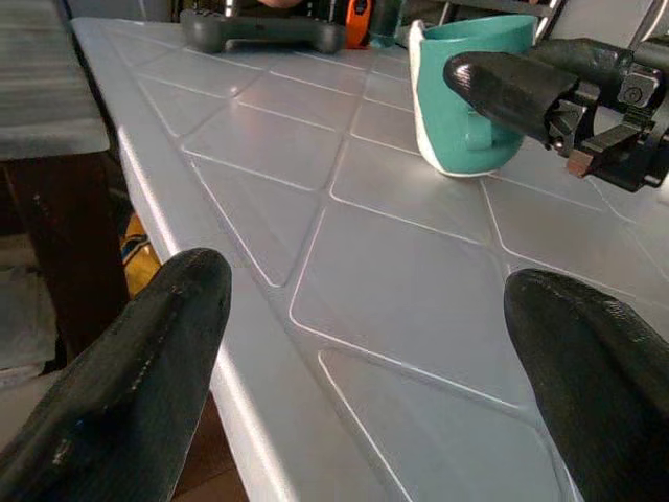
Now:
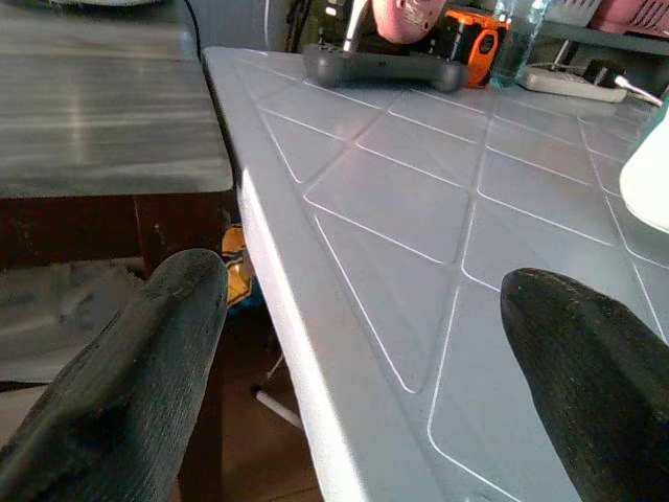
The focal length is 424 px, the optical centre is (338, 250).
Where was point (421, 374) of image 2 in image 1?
[286, 273]
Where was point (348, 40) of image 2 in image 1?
[228, 7]
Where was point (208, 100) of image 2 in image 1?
[78, 68]
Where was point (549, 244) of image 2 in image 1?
[411, 170]
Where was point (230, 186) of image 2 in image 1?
[107, 146]
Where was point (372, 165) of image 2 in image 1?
[251, 118]
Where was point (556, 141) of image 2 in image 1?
hidden
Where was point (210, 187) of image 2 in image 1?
[85, 148]
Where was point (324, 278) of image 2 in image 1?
[199, 210]
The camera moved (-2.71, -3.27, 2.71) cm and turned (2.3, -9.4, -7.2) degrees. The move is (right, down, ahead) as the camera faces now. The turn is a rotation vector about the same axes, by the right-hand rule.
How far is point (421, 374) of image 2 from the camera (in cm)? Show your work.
In image 1: (286, 273)
Lens distortion: small
Corrected for the turn = (286, 273) rotated by (-2.3, 9.4, 7.2) degrees = (352, 288)
Disparity in y = 288 - 374 = -86 px
Pixels from centre = 288 - 250 = 38 px
Depth = (focal length · move down - pixels from centre · move ahead) / disparity = (424 · (-3.27) - 38 · 2.71) / (-86) = (-1386.48 - 102.98) / (-86) = -1489.46 / (-86) = 17.3 cm
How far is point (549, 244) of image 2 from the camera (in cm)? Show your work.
In image 1: (411, 170)
Lens distortion: small
Corrected for the turn = (411, 170) rotated by (-2.3, 9.4, 7.2) degrees = (493, 199)
Disparity in x = 493 - 549 = -56 px
Pixels from centre = 493 - 338 = 155 px
Depth = (focal length · move right - pixels from centre · move ahead) / disparity = (424 · (-2.71) - 155 · 2.71) / (-56) = (-1149.04 - 420.05) / (-56) = -1569.09 / (-56) = 28.0 cm
